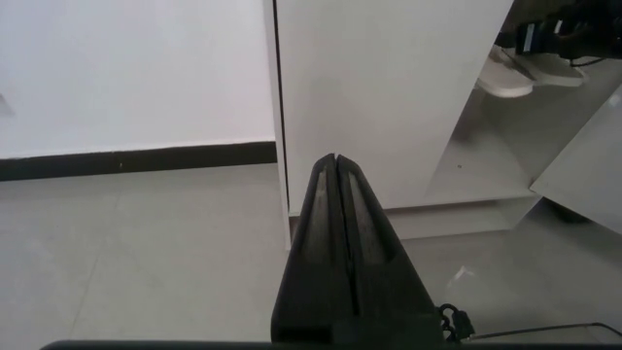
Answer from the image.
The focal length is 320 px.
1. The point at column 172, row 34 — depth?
61.1 cm
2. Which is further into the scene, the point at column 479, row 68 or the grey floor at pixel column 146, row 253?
The grey floor at pixel column 146, row 253
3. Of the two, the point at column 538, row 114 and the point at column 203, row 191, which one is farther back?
The point at column 203, row 191
